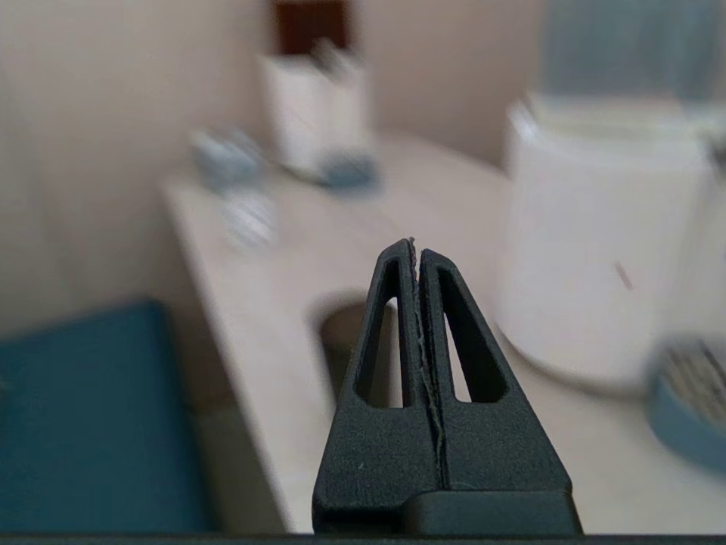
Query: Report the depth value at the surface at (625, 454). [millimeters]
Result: Approx. 433 mm.
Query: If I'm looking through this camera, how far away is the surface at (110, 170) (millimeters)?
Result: Approx. 1136 mm.
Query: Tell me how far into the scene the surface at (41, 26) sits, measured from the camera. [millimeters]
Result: Approx. 971 mm.
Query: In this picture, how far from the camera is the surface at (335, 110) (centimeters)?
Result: Approx. 103.8 cm.
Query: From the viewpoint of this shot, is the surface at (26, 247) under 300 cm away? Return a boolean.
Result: True
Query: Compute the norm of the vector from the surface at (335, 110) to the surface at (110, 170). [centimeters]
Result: Approx. 54.7 cm.
